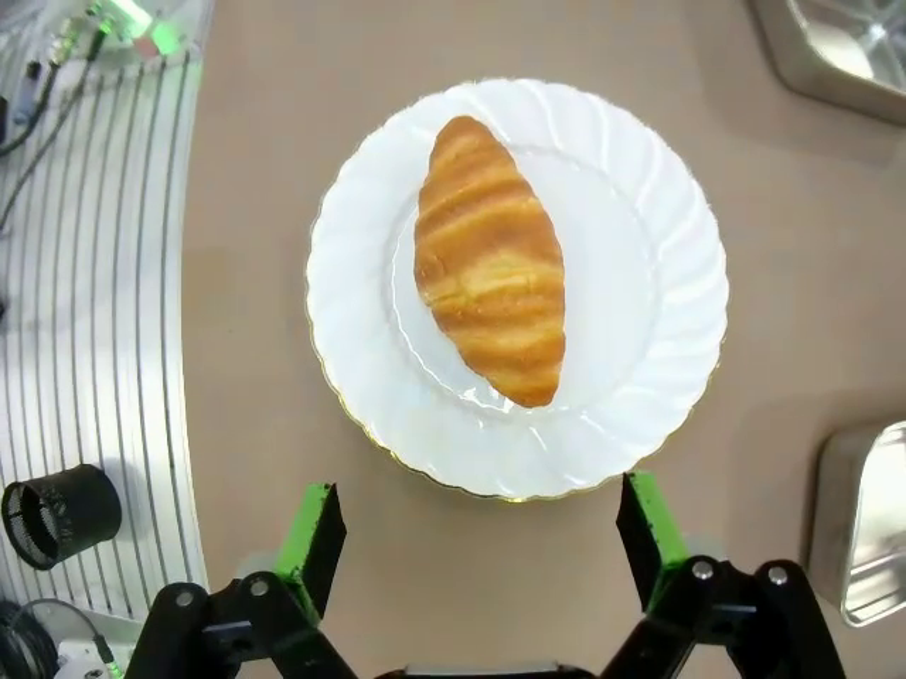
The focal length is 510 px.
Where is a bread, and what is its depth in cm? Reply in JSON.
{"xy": [490, 277], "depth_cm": 22.1}
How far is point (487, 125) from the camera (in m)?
0.259
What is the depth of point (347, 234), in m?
0.257
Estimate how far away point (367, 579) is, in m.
0.264
